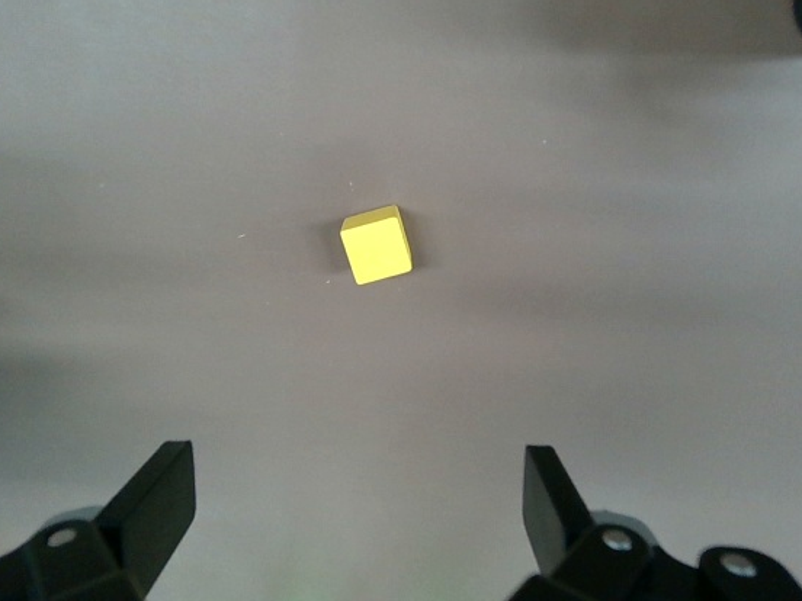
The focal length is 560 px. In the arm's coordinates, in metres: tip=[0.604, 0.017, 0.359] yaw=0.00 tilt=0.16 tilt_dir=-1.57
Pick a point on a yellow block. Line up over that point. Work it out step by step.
Yellow block: pixel (374, 237)
Where the gripper would land: (384, 223)
Offset right in the image ≈ -0.009 m
Offset up in the image ≈ -0.012 m
Image right, in the arm's axes = (cos(yaw), sin(yaw)) = (cos(0.00), sin(0.00)) = (1.000, 0.000)
Image up, in the arm's axes = (-sin(yaw), cos(yaw)) = (0.000, 1.000)
Move = offset right · image right + offset up · image up = -0.009 · (1.000, 0.000) + (-0.012) · (0.000, 1.000) = (-0.009, -0.012) m
New position = tip + move = (0.604, 0.017) + (-0.009, -0.012) = (0.595, 0.005) m
Length of the move = √((-0.009)² + (-0.012)²) = 0.015 m
Already lined up (within 0.02 m)? 0.015 < 0.02, so yes
